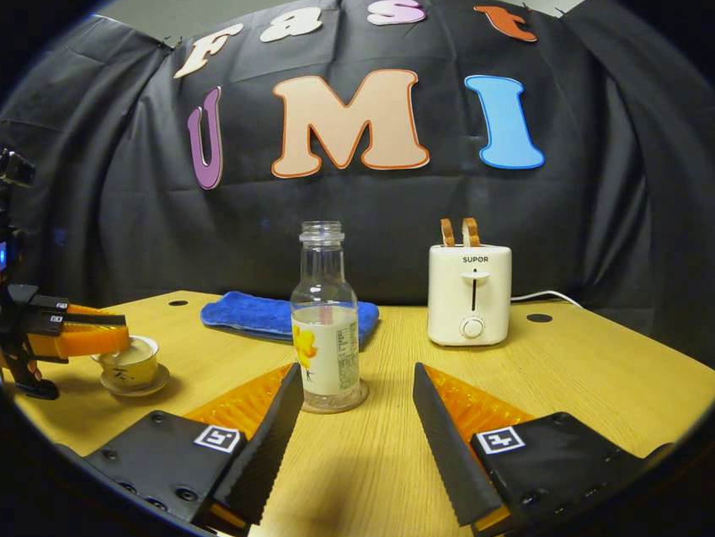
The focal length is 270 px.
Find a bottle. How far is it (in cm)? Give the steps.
Position in the image: (325, 298)
Edge pixels: (292, 320), (356, 313)
Apparent span = √((356 − 292)² + (320 − 313)²) = 64 px
Real span ≈ 5.4 cm
Depth = focal length × real span / apparent span = 270 × 5.4 / 64 = 22.8 cm
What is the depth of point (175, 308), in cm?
56.0
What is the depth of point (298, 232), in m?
0.635
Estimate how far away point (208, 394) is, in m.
0.218
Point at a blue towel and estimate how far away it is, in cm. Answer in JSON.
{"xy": [253, 315], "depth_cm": 41.0}
